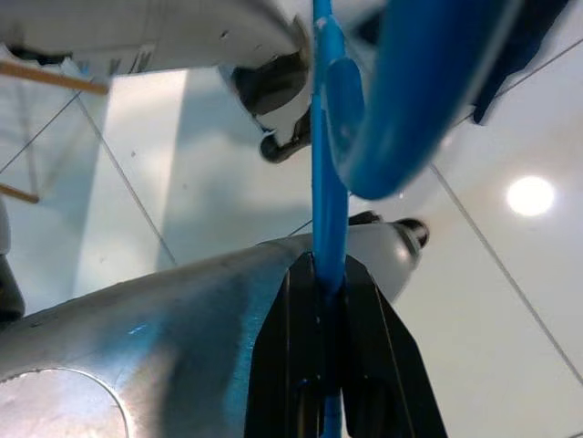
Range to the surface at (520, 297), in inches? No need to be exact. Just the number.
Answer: 25
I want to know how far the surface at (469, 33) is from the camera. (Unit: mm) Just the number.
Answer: 62
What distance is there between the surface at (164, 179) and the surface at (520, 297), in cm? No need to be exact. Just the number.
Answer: 76
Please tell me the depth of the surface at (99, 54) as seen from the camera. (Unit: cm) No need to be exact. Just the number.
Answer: 22
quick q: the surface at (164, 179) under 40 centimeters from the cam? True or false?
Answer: false
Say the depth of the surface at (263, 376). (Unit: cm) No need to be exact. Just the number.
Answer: 7
